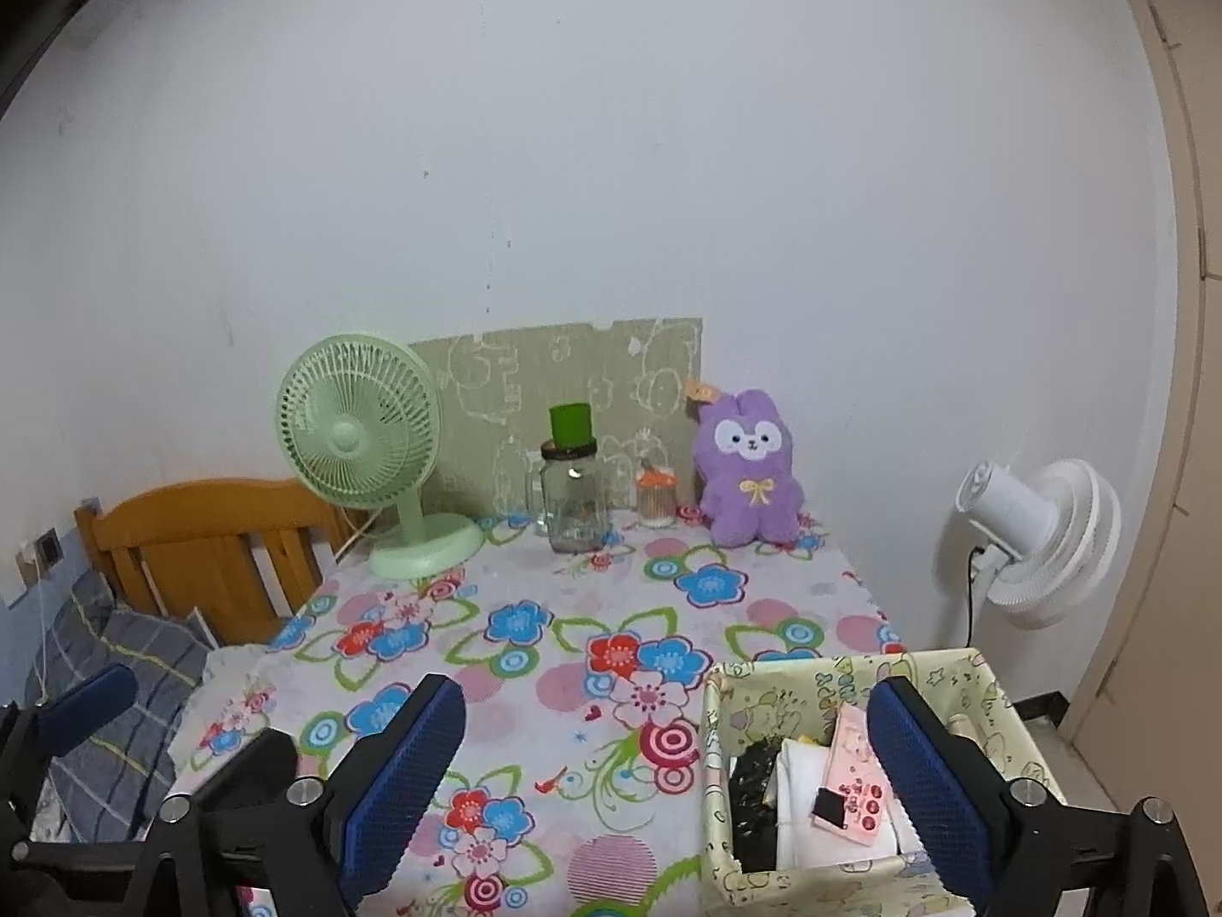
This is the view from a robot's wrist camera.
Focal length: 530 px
The vertical direction in the picture that takes the yellow cartoon-print storage box near (761, 699) to the purple plush bunny is up.
In image terms, the vertical direction the yellow cartoon-print storage box near (761, 699) must move to reach the white floor fan near (1053, 526) is up.
The horizontal direction the purple plush bunny must move in the image to reach the white floor fan near (1053, 526) is right.
the white floor fan near (1053, 526) is the destination; in depth from the camera, the yellow cartoon-print storage box near (761, 699) goes farther
The side of the image the yellow cartoon-print storage box near (761, 699) must move toward to reach the green desk fan near (359, 407) is the left.
Sliding the yellow cartoon-print storage box near (761, 699) over to the green desk fan near (359, 407) would move it in the image in this vertical direction: up.
the yellow cartoon-print storage box near (761, 699) is the destination; in depth from the camera, the purple plush bunny goes closer
